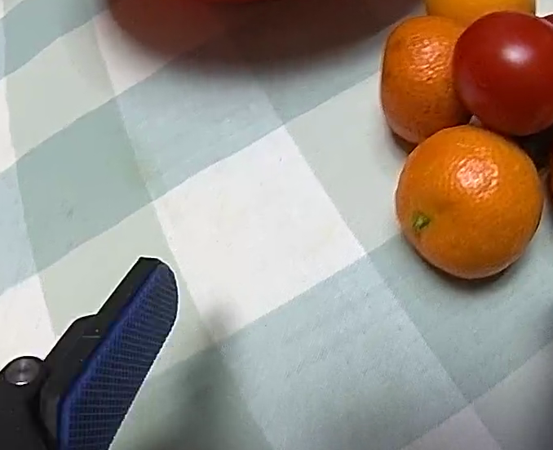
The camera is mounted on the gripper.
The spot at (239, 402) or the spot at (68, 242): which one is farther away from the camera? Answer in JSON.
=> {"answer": "spot at (68, 242)"}
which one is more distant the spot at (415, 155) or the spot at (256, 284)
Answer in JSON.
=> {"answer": "spot at (256, 284)"}
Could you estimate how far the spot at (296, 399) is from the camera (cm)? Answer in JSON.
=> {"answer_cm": 13.8}
